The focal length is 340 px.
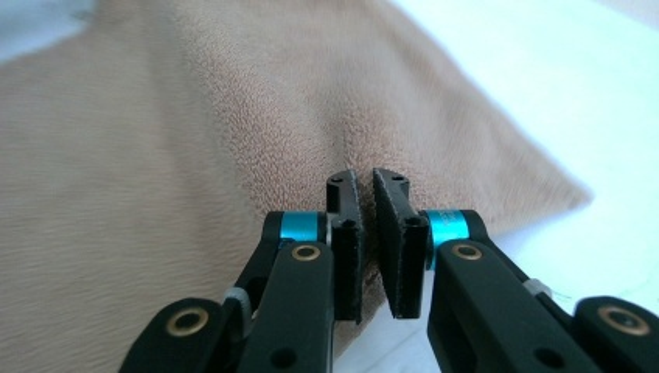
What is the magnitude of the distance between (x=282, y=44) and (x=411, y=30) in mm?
92

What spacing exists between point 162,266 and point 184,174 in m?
0.056

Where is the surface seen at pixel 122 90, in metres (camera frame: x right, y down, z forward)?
(-0.154, -0.071, 0.250)

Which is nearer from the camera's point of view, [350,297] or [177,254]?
[350,297]

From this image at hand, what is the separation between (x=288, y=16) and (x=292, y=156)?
133mm

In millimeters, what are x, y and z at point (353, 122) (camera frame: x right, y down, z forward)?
(13, -35, 184)

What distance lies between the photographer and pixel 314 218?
92 mm

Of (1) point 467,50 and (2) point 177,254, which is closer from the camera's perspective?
(2) point 177,254

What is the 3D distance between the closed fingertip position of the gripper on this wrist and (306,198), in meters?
0.055

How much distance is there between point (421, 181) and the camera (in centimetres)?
17.0

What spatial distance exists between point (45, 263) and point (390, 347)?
188 millimetres

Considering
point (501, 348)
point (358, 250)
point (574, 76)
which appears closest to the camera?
point (501, 348)

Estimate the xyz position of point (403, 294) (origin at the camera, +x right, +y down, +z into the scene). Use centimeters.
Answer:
(1.9, 2.7, 8.5)

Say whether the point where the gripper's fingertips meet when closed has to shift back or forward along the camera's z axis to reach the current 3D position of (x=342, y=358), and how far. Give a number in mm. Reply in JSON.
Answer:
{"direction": "forward", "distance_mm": 33}

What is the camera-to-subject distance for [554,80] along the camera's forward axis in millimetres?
218

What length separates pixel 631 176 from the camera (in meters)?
0.178

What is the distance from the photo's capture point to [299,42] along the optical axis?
0.752 ft

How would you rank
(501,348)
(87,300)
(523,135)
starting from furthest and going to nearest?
(523,135) > (87,300) > (501,348)

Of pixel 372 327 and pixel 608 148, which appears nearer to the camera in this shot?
pixel 372 327

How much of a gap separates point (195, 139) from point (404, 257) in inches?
6.86

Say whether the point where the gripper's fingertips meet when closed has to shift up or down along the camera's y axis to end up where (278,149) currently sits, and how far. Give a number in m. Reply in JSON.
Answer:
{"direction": "up", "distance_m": 0.026}

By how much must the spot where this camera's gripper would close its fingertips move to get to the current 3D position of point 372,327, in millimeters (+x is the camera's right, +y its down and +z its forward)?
(11, 57, 40)

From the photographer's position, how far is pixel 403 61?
219 millimetres

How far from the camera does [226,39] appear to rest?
22.5 cm

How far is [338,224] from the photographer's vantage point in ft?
0.279

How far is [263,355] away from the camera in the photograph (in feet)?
0.158

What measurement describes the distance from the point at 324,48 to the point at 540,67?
0.476 feet
